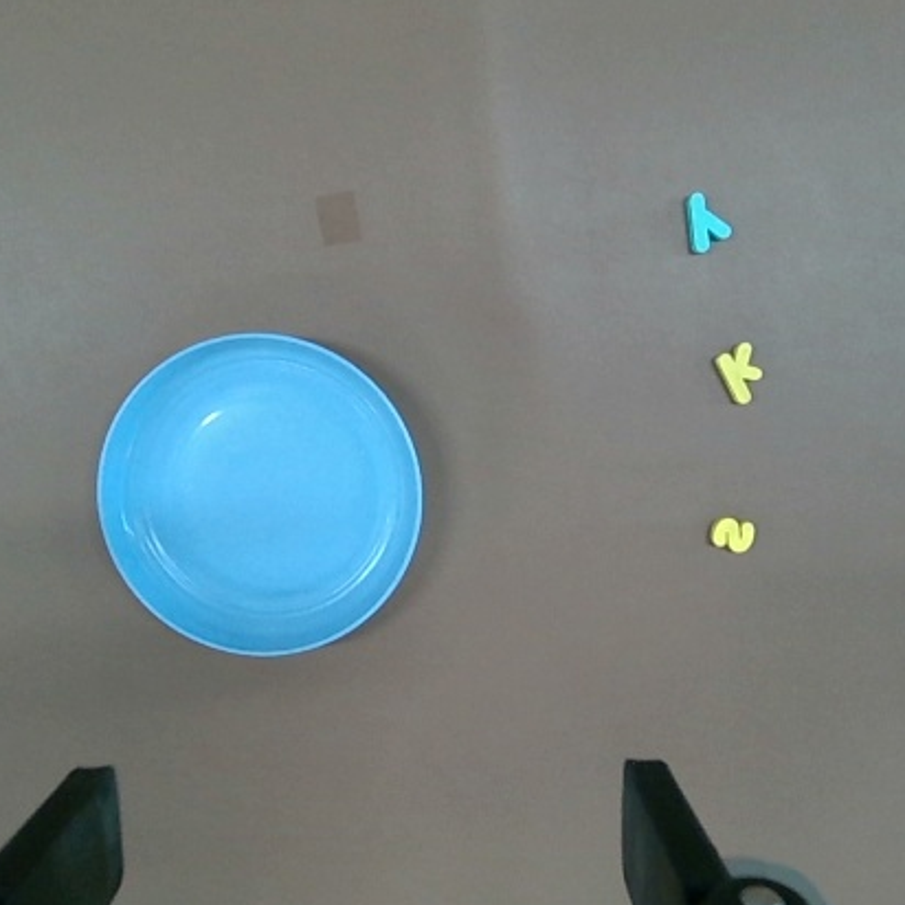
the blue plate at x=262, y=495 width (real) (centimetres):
20
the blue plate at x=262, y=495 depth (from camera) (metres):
0.53
